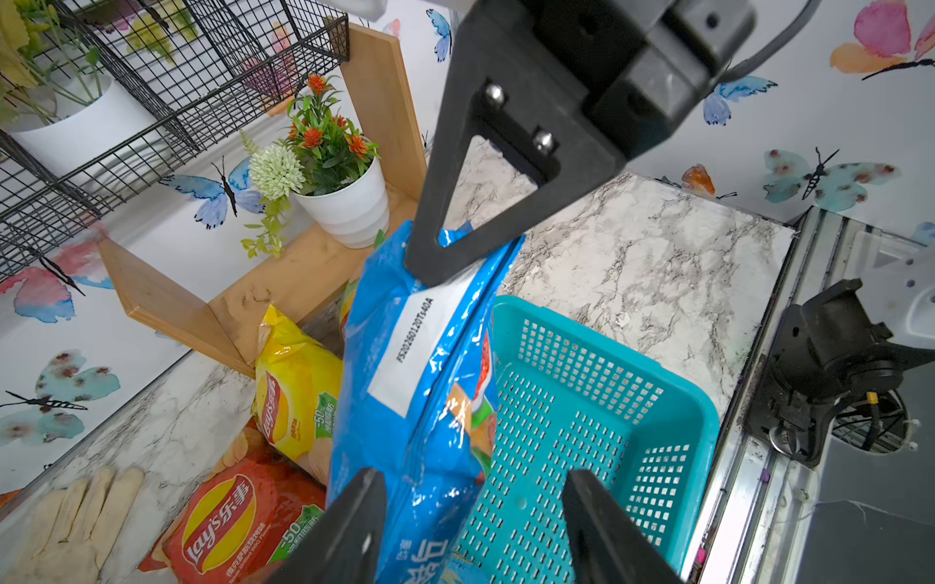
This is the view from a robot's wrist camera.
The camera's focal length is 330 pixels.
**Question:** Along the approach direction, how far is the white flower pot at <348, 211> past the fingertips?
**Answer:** 38 centimeters

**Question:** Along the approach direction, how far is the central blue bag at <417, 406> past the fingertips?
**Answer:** 2 centimeters

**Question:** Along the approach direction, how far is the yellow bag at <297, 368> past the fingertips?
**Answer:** 24 centimeters

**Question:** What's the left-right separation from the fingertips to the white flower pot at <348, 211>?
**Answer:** 17 centimeters to the left

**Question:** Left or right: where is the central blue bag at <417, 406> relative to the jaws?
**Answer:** left

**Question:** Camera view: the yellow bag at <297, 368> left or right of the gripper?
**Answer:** left

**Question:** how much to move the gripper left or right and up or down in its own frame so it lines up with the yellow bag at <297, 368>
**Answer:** 20 centimeters to the left and 15 centimeters down

